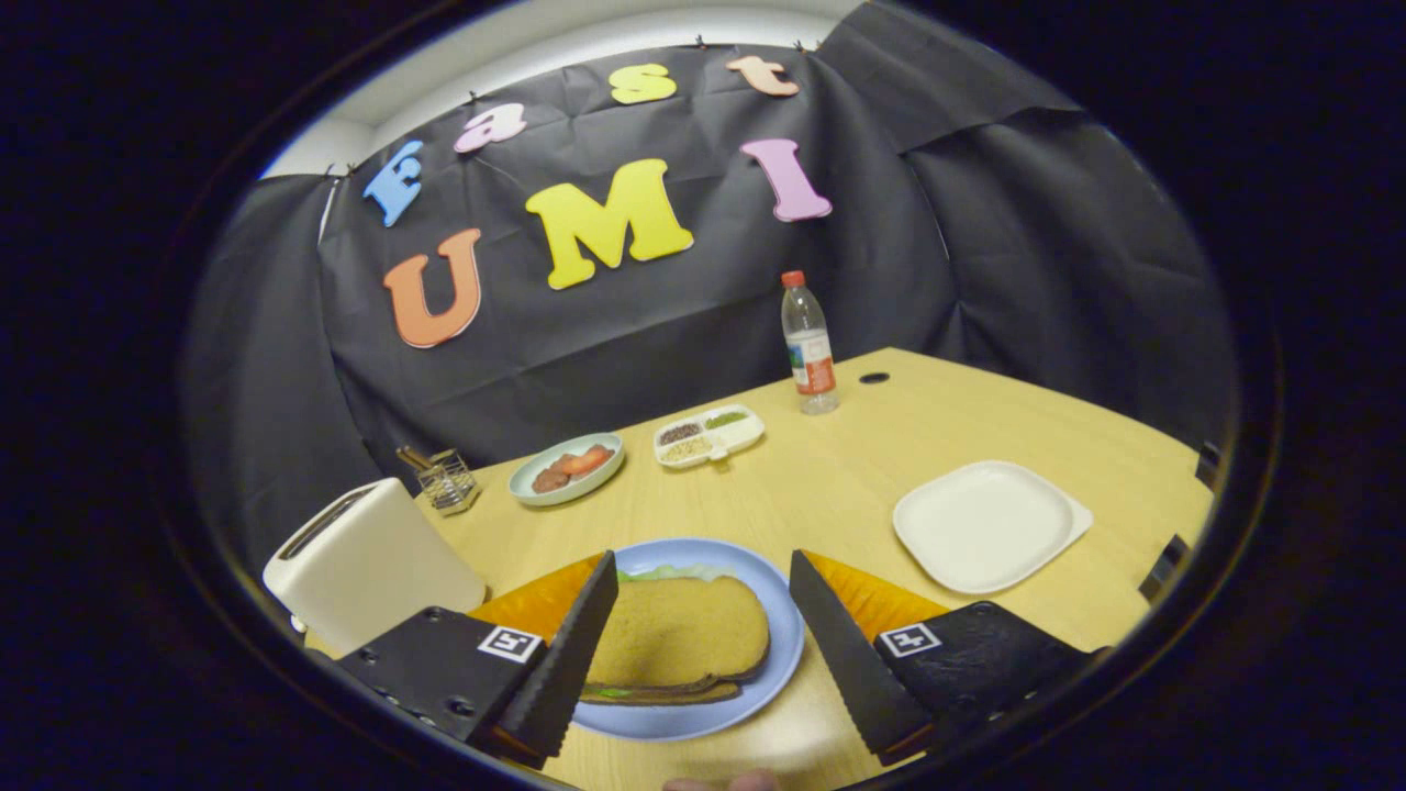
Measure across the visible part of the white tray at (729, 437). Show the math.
Real size ≈ 16.1 cm
Edge pixels: (654, 454), (759, 419)
Size in pixels = sqrt((759 - 654)^2 + (454 - 419)^2) = 111 px
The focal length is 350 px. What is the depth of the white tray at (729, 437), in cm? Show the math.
Depth = focal length * real size / size in pixels = 350 * 16.1 / 111 = 50.8 cm
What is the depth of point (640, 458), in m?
0.523
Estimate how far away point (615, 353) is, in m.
0.750
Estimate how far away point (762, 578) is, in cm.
20.7
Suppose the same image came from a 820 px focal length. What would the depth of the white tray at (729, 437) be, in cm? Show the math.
Depth = focal length * real size / size in pixels = 820 * 16.1 / 111 = 118.9 cm
